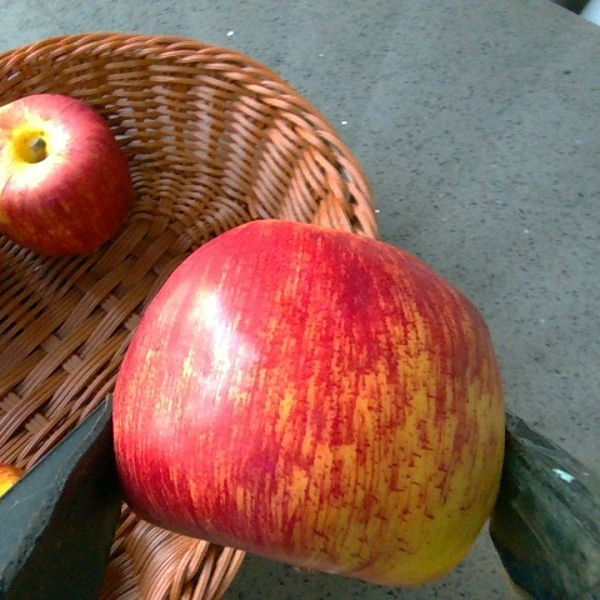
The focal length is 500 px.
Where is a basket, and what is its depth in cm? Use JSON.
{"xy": [225, 114], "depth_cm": 25.0}
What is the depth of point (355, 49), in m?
0.344
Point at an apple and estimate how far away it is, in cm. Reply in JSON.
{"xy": [305, 400], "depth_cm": 6.7}
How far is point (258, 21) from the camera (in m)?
0.352
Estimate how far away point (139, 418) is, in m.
0.077
